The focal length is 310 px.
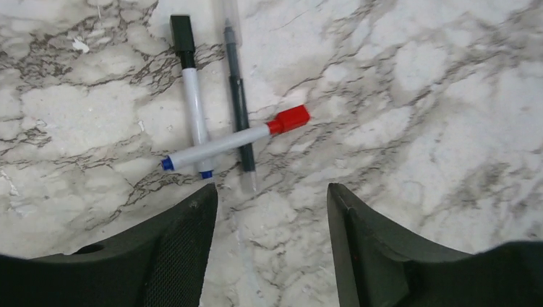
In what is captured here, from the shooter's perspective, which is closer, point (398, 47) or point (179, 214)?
point (179, 214)

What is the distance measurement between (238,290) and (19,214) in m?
0.138

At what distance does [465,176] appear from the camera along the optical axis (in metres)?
0.295

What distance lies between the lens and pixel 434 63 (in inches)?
11.13

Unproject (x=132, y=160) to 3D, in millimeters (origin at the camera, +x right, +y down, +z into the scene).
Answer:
(-86, 4, 199)

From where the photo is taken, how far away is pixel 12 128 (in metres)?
0.179

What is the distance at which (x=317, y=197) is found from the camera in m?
0.241

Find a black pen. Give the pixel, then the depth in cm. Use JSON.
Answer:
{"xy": [239, 112], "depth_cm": 21.4}

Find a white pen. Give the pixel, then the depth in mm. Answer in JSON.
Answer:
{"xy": [193, 104], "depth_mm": 204}

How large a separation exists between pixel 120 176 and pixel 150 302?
5.43 inches

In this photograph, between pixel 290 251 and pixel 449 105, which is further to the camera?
pixel 449 105

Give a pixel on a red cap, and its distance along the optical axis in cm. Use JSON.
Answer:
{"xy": [291, 118], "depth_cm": 21.7}

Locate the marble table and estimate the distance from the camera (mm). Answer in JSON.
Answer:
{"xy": [449, 104], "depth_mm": 288}

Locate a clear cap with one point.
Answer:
(227, 11)

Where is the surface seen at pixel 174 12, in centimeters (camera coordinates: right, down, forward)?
(-6.3, -9.3, 20.7)

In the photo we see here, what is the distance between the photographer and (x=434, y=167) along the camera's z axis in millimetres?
282

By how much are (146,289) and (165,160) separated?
123 millimetres

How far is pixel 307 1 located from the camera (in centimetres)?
23.9

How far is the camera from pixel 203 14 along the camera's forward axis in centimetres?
21.3

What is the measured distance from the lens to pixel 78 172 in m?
0.189

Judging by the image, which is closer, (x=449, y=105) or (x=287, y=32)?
(x=287, y=32)

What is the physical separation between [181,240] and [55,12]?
0.171 m

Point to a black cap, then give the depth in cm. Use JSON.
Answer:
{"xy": [182, 32], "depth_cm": 19.8}
